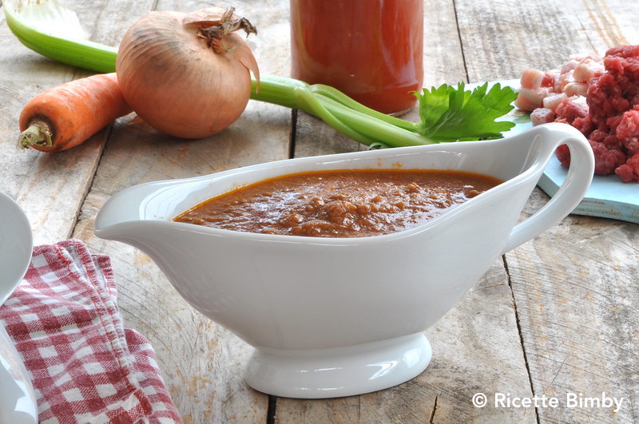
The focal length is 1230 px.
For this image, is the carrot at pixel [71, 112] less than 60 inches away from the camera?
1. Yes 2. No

1. Yes

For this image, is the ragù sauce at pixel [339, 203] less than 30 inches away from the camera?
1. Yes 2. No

1. Yes

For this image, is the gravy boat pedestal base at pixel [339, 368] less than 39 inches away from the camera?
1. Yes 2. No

1. Yes

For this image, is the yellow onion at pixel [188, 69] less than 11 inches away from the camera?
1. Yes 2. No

2. No

